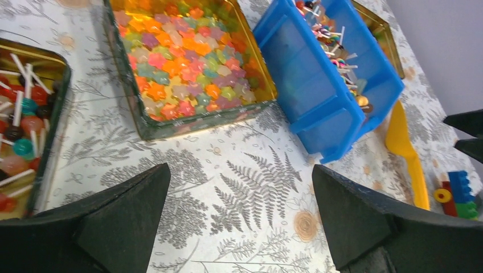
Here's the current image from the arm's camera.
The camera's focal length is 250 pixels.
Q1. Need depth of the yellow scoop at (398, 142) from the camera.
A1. 46.4 cm

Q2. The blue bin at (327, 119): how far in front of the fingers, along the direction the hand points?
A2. 14.0 cm

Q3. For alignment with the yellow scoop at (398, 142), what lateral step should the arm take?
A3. 29.9 cm right

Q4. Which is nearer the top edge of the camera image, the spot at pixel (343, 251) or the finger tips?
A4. The finger tips

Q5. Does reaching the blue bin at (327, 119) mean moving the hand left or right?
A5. Right

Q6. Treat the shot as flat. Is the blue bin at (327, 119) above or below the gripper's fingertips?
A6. Above

